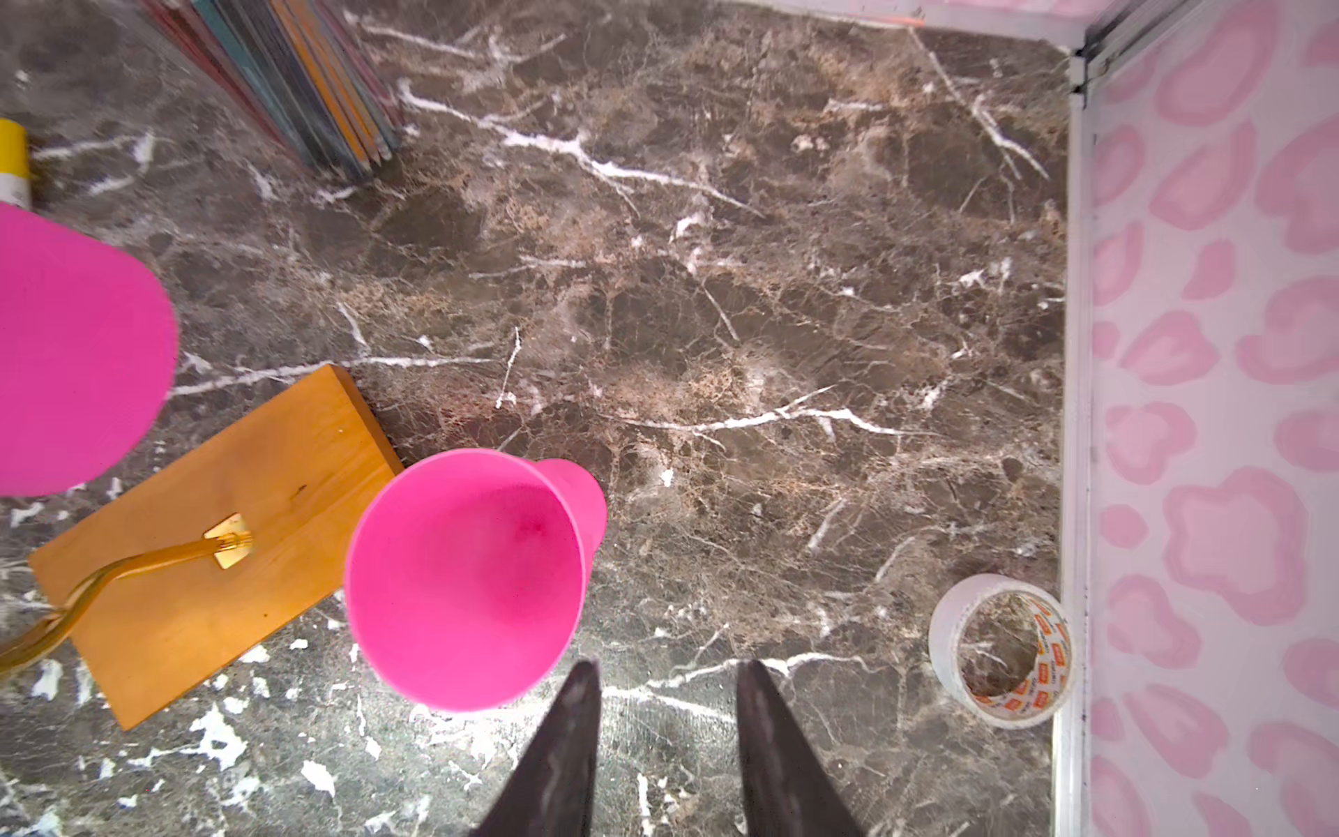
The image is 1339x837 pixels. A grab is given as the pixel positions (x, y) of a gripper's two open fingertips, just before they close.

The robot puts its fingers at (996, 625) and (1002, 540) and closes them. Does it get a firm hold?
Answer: Yes

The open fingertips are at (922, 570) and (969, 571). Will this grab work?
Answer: No

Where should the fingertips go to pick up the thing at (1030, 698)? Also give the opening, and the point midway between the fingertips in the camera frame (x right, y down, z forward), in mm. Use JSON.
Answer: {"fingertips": [[960, 721], [978, 677]], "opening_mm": 30, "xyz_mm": [214, 184, 330]}

